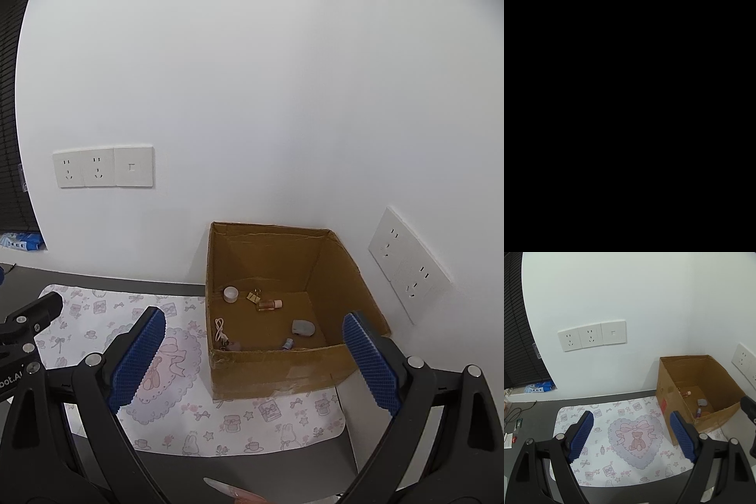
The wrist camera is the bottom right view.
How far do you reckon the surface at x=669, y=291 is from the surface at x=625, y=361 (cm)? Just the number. 33.2
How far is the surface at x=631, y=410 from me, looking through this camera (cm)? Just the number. 54.6
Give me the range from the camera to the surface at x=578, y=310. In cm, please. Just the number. 33.0
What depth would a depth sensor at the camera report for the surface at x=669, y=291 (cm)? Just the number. 31.6
